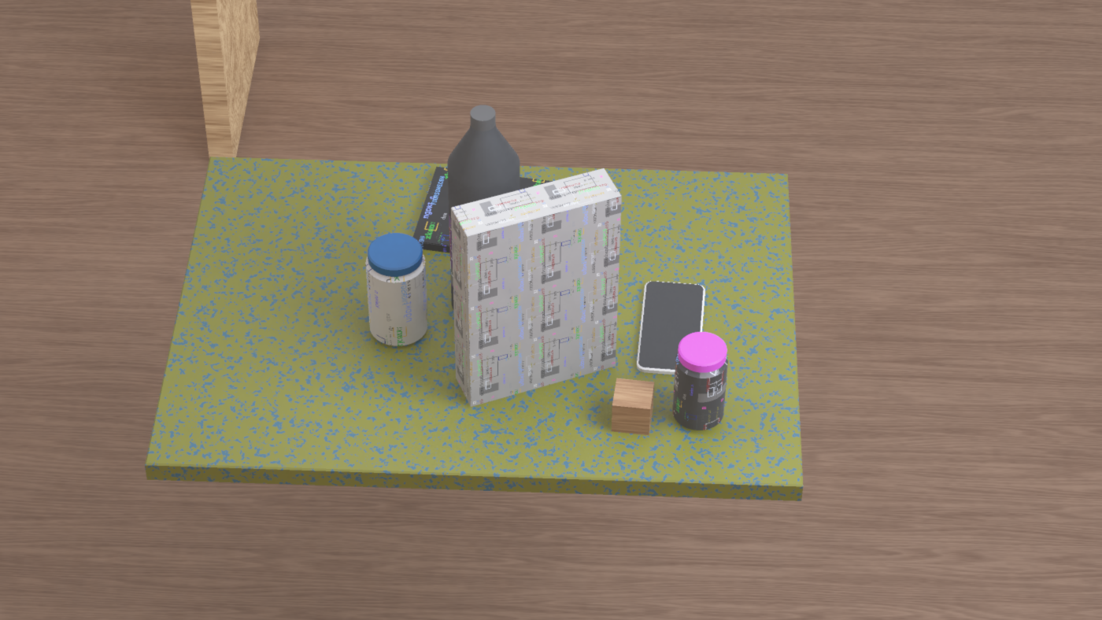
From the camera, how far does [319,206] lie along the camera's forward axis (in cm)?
324.1

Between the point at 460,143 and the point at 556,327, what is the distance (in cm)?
25.0

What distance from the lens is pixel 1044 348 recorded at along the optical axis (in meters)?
4.089

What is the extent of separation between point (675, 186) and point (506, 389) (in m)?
0.451

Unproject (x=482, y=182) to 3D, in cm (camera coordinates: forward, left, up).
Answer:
(291.7, 8.2, 15.3)

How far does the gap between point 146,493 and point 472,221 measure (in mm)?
1242

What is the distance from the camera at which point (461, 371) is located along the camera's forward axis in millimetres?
2976

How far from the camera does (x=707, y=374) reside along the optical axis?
9.459 ft

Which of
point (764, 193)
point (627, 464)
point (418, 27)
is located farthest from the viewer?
point (418, 27)

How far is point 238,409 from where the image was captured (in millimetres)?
2973

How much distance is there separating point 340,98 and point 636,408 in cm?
178.2

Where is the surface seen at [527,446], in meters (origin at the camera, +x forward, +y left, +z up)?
(2.932, 0.028, -0.164)

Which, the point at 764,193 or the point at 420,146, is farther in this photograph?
the point at 420,146

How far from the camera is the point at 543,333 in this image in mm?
2939

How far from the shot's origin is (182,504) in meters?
3.827

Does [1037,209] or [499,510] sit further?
[1037,209]

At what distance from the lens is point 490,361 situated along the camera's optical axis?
2937mm
